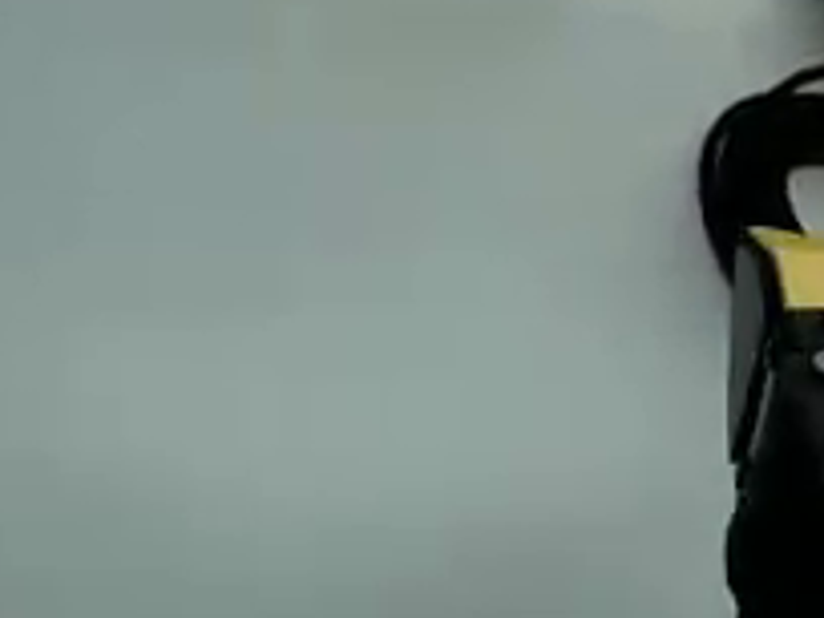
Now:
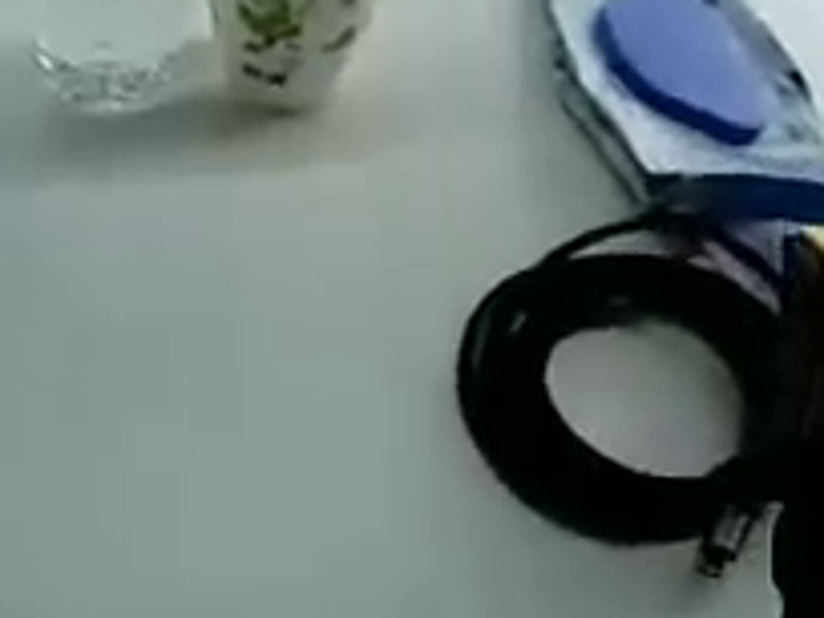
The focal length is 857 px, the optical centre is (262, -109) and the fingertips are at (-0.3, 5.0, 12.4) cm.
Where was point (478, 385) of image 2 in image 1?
[717, 186]
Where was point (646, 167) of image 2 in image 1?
out of view
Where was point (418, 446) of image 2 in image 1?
[644, 231]
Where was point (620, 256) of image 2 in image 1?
out of view
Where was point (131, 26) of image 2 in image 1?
out of view
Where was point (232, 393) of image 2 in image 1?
[482, 138]
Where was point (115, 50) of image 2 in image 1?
out of view
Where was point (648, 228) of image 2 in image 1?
out of view
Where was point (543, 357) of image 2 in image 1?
[782, 176]
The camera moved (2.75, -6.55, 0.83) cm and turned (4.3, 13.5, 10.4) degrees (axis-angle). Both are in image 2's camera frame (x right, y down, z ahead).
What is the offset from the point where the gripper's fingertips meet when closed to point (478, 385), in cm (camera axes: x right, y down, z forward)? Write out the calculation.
In image 1: (717, 186)
Lens distortion: too large to triangulate
Depth ≈ 20.8 cm
Right of the camera ≈ 6.1 cm
Down from the camera ≈ 14.0 cm
From the fingertips = (right, down, depth) - fingertips = (6.1, 14.0, 20.8) - (-0.3, 5.0, 12.4) = (6.4, 9.0, 8.4) cm
Is that point where the fingertips would close? no
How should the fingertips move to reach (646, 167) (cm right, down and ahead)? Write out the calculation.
In image 1: out of view, so can't triangulate
Depth ≈ 27.1 cm
Right of the camera ≈ 13.6 cm
Down from the camera ≈ 9.8 cm
From the fingertips = (right, down, depth) - fingertips = (13.6, 9.8, 27.1) - (-0.3, 5.0, 12.4) = (13.9, 4.8, 14.7) cm
Is that point where the fingertips would close? no
